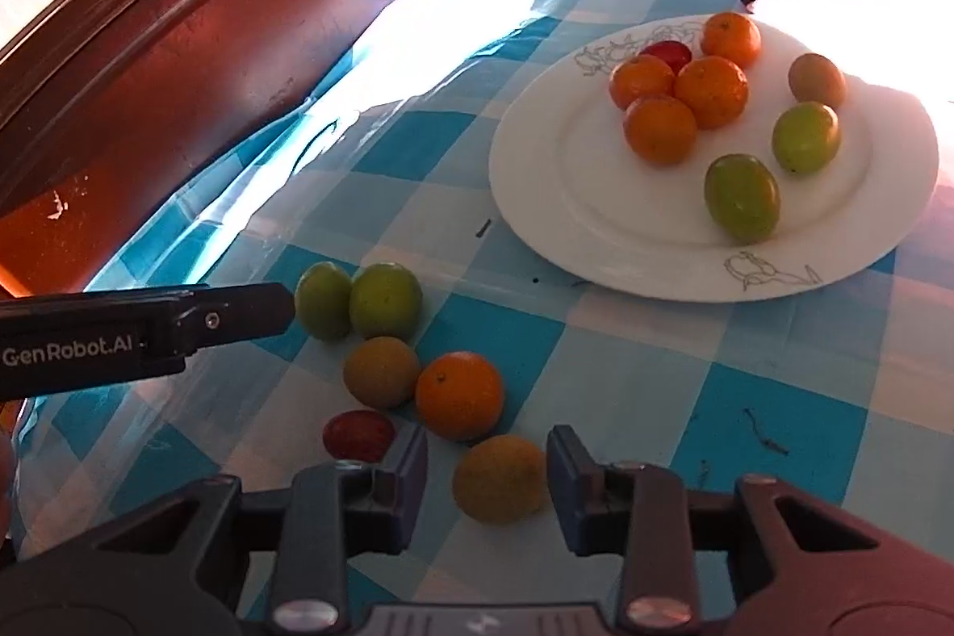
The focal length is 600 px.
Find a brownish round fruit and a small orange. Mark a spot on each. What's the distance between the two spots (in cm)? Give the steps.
Brownish round fruit: pixel (500, 481), depth ~ 17.2 cm
Small orange: pixel (459, 394), depth ~ 19.4 cm
Offset across the image ~ 2.6 cm
Depth offset = 19.4 - 17.2 = 2.2 cm
Total distance = sqrt(offset across the image**2 + depth offset**2) = sqrt(2.6**2 + 2.2**2) = 3.4 cm
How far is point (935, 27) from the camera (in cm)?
22.1
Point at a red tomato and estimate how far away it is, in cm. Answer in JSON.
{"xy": [675, 51], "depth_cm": 27.2}
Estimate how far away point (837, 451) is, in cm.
15.6
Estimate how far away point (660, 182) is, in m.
0.243
